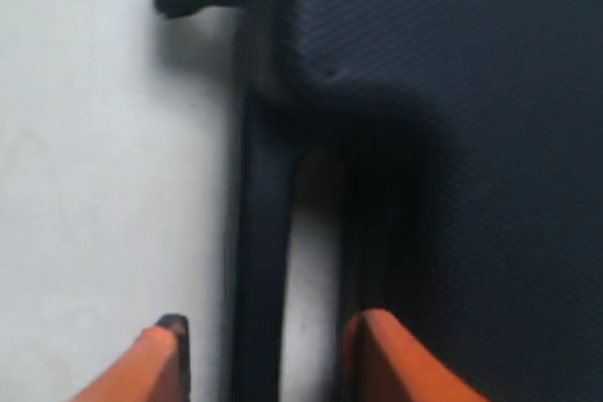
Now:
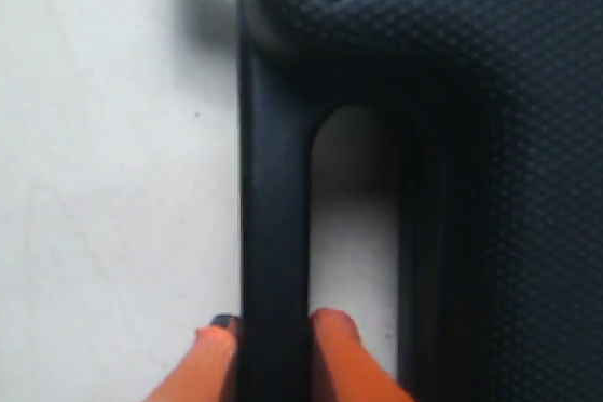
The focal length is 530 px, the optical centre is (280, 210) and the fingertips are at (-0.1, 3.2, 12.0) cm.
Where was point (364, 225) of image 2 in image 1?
[319, 237]
